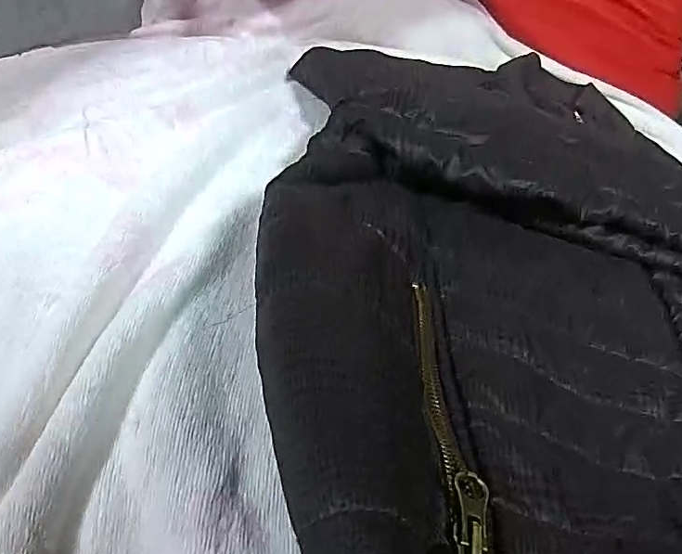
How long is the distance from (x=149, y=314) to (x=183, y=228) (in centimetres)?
6.2

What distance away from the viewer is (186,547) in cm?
17.5

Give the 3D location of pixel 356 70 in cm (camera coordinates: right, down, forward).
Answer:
(0.9, -13.5, 35.2)

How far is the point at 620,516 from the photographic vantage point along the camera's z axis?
158 millimetres

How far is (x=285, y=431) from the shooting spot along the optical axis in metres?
0.116

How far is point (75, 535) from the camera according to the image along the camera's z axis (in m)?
0.171

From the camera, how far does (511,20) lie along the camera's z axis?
0.792 m

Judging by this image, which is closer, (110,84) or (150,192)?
(150,192)

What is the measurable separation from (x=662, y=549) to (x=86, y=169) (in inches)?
13.42

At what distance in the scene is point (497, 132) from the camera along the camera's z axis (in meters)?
0.313

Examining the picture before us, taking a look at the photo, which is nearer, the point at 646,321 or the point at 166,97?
the point at 646,321

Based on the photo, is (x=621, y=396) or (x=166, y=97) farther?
(x=166, y=97)

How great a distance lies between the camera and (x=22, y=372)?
21.0cm

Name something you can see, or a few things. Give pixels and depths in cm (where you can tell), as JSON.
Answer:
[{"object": "black jacket", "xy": [605, 371], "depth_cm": 22.0}, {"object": "zipper", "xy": [453, 465]}]

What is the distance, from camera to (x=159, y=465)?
195mm

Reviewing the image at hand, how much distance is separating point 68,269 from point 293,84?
10.33 inches

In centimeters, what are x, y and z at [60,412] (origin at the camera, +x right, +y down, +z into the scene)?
(-10.9, 4.7, 19.6)

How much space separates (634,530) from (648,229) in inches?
7.91
